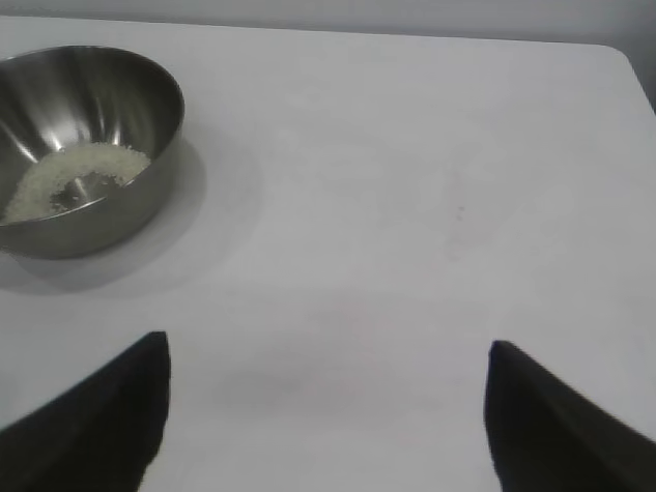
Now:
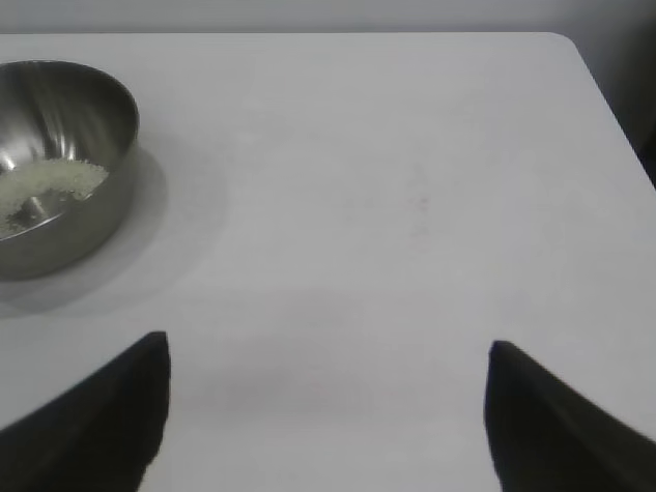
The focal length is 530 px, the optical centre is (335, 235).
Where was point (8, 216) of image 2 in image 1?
[52, 196]
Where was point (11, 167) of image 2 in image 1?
[58, 148]
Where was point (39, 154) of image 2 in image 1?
[85, 137]
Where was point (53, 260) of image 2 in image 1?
[90, 242]
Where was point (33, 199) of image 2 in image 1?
[77, 180]
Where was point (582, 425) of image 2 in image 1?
on the gripper
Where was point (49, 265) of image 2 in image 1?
[86, 247]
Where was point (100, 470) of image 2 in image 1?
on the gripper
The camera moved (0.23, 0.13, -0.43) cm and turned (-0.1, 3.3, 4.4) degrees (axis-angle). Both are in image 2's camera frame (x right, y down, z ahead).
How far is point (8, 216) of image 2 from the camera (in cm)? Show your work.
In image 1: (52, 196)
Lens distortion: small
Corrected for the turn = (52, 196) rotated by (0.1, -3.3, -4.4) degrees = (9, 218)
Shift in y = 218 - 216 = 2 px, too small to triangulate
Estimated depth ≈ 41.9 cm
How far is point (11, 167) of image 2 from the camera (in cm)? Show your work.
In image 1: (58, 148)
Lens distortion: small
Corrected for the turn = (58, 148) rotated by (0.1, -3.3, -4.4) degrees = (12, 168)
Shift in x = 12 - 11 = 1 px, too small to triangulate
Estimated depth ≈ 45.4 cm
